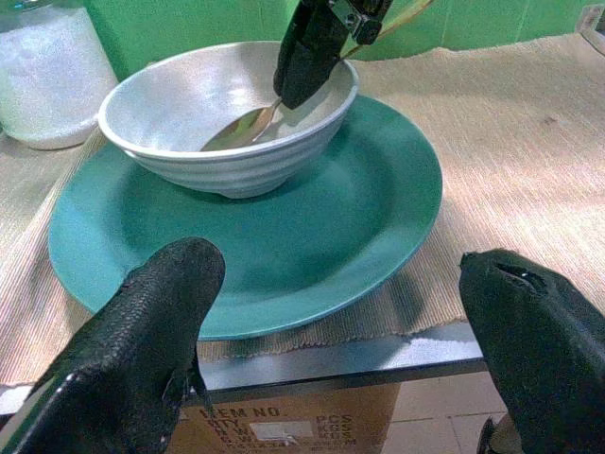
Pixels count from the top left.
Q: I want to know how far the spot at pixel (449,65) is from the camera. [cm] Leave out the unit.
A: 36.9
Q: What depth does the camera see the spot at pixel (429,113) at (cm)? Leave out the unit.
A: 31.1
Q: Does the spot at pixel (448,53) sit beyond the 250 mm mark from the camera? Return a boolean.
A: true
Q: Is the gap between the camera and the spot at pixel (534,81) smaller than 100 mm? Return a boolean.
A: false
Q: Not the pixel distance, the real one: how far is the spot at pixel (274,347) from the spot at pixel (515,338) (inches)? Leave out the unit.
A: 4.9
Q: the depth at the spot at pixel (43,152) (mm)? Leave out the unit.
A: 312
